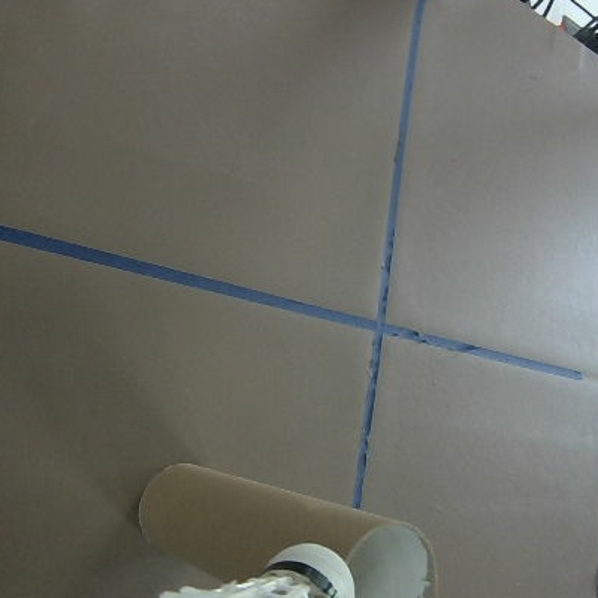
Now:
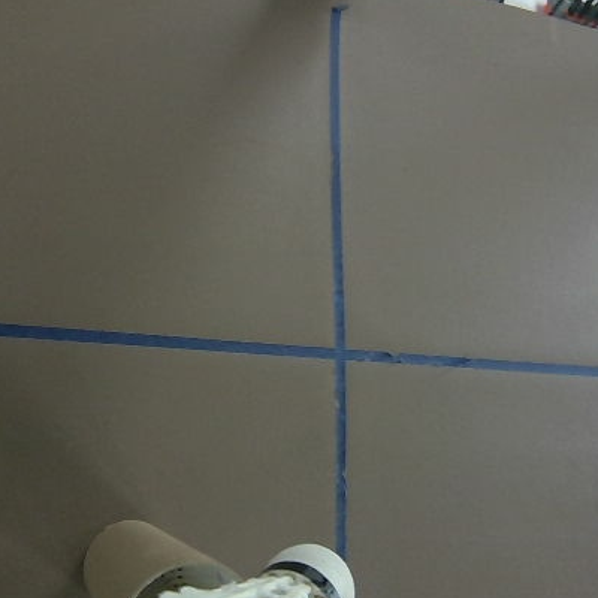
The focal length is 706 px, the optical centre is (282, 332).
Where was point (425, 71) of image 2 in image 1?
[480, 69]
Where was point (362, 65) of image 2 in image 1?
[433, 50]
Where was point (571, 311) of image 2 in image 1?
[553, 316]
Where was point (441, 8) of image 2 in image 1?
[501, 10]
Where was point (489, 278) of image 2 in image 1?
[500, 276]
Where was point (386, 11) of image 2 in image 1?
[459, 1]
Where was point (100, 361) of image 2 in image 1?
[177, 301]
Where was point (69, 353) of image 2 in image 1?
[149, 289]
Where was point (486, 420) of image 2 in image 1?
[479, 404]
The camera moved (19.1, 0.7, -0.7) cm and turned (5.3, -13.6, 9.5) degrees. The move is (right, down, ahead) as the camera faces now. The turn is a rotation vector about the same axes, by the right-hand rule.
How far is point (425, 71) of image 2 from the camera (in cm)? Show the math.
Same point in image 1: (480, 69)
Lens distortion: small
Without the rotation = (480, 69) rotated by (-5.3, 13.6, -9.5) degrees = (620, 76)
Parallax in x = 620 − 425 = 195 px
Pixels from centre = 620 − 282 = 338 px
Depth = (focal length × move right − pixels from centre × move ahead) / parallax = (706 × 19.1 − 338 × (-0.7)) / 195 = (13484.6 − (-236.6)) / 195 = 13721.2 / 195 = 70.4 cm
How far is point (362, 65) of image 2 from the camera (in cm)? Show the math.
Same point in image 1: (433, 50)
Lens distortion: small
Without the rotation = (433, 50) rotated by (-5.3, 13.6, -9.5) degrees = (564, 70)
Parallax in x = 564 − 362 = 202 px
Pixels from centre = 564 − 282 = 282 px
Depth = (focal length × move right − pixels from centre × move ahead) / parallax = (706 × 19.1 − 282 × (-0.7)) / 202 = (13484.6 − (-197.4)) / 202 = 13682 / 202 = 67.7 cm
